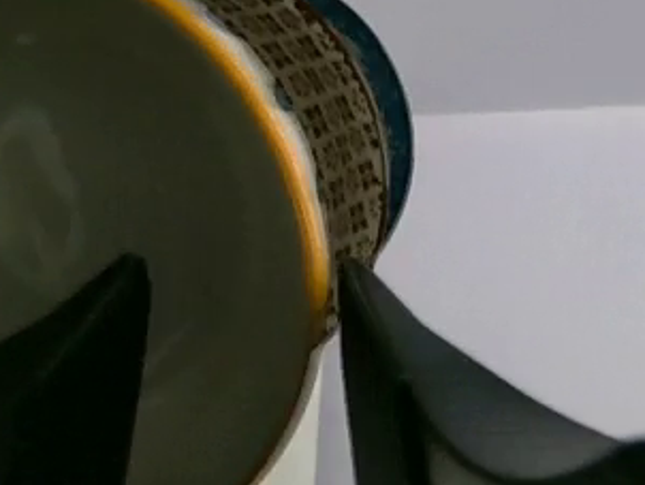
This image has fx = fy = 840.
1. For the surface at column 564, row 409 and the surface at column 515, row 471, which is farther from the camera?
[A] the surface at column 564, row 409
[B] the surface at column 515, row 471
[A]
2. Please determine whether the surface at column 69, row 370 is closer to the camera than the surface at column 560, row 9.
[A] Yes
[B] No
[A]
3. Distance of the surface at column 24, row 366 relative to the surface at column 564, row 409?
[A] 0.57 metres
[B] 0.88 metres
[B]
